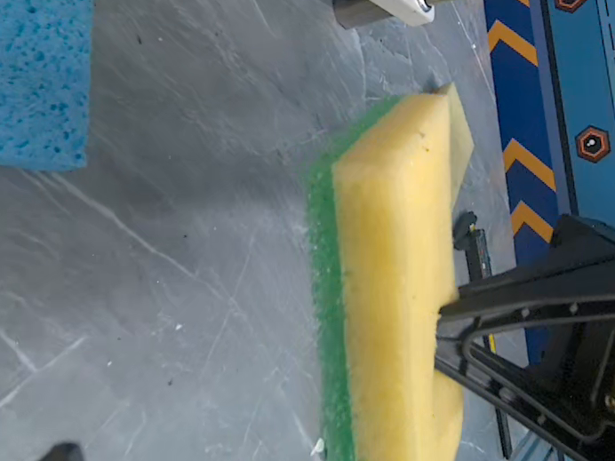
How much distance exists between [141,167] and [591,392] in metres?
0.196

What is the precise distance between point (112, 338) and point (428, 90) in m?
0.390

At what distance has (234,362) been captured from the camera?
1.018 ft

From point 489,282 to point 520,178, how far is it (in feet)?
2.162

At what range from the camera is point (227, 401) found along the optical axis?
30.5 centimetres

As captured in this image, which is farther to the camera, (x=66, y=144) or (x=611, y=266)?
(x=66, y=144)

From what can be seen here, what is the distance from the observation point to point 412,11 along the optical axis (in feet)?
1.234

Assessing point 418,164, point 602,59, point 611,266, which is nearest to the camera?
point 418,164

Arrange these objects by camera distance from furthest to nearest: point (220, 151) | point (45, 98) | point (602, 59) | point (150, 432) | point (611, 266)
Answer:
point (602, 59) > point (220, 151) > point (150, 432) > point (45, 98) > point (611, 266)

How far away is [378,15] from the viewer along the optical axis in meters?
0.413

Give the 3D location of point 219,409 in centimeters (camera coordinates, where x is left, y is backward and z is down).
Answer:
(3.8, -30.0, 7.5)

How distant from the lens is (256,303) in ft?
1.073

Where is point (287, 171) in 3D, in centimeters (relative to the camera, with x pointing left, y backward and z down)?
(1.0, -35.6, -3.4)

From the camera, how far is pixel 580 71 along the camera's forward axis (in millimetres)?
754

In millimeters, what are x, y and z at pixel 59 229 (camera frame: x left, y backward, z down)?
(90, -237, -2)

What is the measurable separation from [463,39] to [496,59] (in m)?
0.176

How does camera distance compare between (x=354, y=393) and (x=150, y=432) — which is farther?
(x=150, y=432)

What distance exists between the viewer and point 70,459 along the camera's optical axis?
0.099 metres

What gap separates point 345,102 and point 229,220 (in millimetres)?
146

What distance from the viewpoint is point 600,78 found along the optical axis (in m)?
0.740

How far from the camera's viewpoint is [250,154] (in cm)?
32.9

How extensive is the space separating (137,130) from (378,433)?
0.175 metres

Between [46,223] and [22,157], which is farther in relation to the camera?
[46,223]
